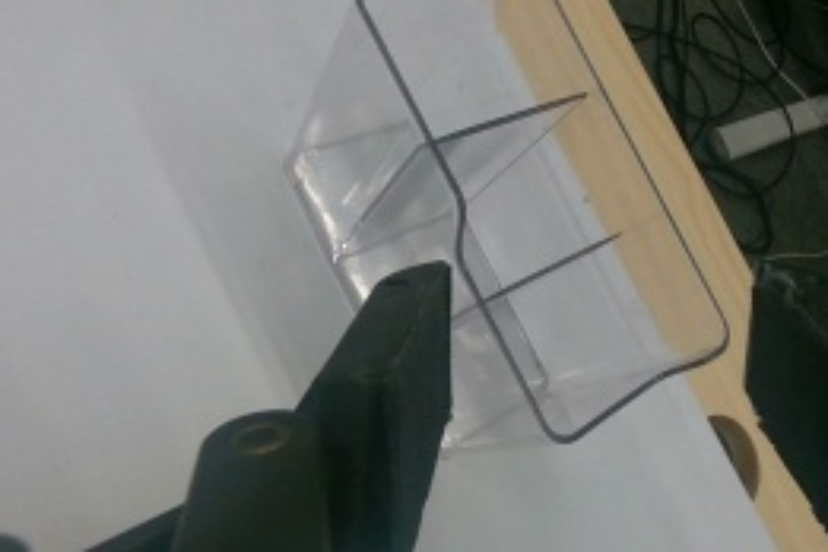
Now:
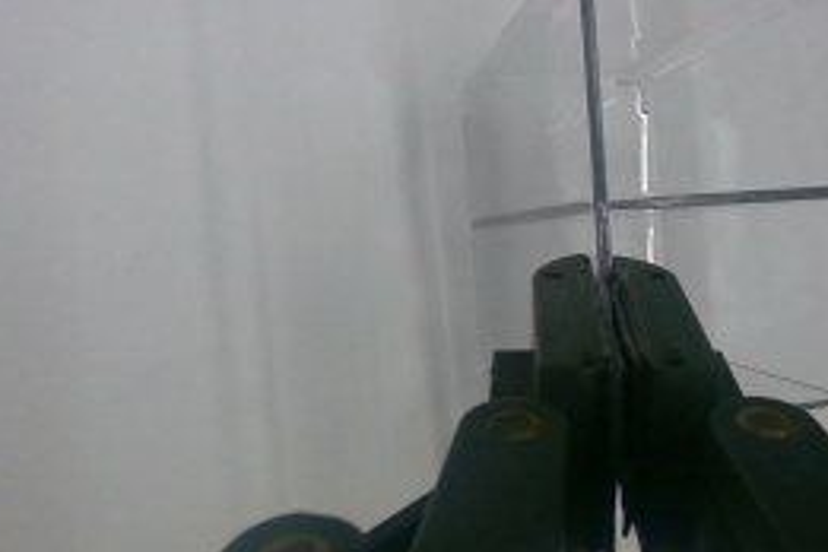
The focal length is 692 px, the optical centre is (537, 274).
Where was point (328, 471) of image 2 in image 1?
out of view
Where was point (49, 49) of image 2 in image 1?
out of view
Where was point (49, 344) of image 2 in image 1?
out of view
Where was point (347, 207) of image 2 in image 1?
[14, 329]
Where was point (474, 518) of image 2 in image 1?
on the gripper
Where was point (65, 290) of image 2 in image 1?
out of view
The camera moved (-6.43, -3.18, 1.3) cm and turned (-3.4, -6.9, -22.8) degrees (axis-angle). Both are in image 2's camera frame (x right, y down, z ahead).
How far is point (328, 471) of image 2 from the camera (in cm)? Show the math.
Same point in image 1: out of view, so can't triangulate
Depth ≈ 19.7 cm
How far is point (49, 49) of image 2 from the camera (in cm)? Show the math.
Same point in image 1: out of view, so can't triangulate
Depth ≈ 17.1 cm
